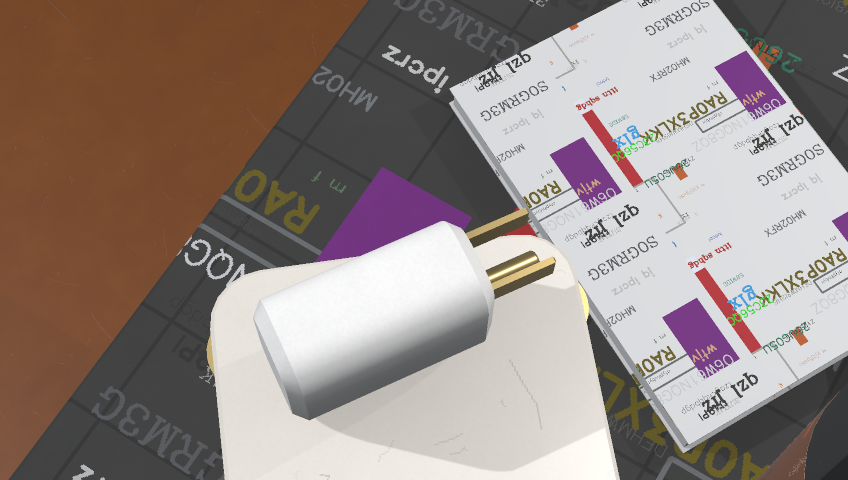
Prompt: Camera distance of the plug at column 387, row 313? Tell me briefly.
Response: 28.4 cm or so.

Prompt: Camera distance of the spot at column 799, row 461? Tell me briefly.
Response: 45.8 cm or so.

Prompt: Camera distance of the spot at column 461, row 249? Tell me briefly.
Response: 29.0 cm or so.

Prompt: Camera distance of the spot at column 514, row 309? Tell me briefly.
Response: 31.7 cm or so.

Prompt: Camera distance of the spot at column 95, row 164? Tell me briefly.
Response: 156.9 cm or so.

